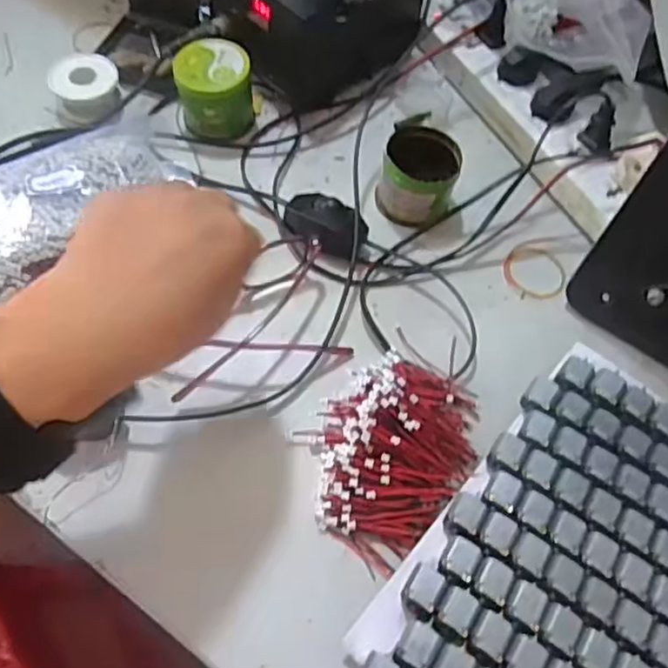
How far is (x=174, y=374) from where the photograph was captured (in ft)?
1.39

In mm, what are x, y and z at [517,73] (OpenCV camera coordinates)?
(150, -212, 520)

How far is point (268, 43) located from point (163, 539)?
0.38 m

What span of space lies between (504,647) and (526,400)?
142mm

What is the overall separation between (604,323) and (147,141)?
14.21 inches

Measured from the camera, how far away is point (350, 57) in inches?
21.09

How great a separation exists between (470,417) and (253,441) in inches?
5.53

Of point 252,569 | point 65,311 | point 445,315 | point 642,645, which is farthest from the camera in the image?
point 445,315

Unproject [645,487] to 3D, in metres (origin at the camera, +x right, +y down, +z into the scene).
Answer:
(0.180, 0.088, 0.373)

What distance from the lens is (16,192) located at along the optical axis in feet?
1.39

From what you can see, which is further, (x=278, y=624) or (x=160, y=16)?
(x=160, y=16)

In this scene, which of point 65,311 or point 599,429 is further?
point 599,429

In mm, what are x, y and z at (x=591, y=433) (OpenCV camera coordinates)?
(155, 60, 388)

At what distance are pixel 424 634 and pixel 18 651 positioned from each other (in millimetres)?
497

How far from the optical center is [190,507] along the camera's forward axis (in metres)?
0.39

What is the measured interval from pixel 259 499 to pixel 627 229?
280 mm

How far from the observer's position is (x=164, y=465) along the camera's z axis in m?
0.40

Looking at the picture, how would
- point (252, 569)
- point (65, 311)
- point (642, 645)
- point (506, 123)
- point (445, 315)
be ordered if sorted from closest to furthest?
1. point (65, 311)
2. point (642, 645)
3. point (252, 569)
4. point (445, 315)
5. point (506, 123)

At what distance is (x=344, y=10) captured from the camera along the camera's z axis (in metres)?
0.49

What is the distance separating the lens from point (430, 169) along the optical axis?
18.48 inches

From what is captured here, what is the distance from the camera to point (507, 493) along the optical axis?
0.37 m

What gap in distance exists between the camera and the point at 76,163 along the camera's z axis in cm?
43.8
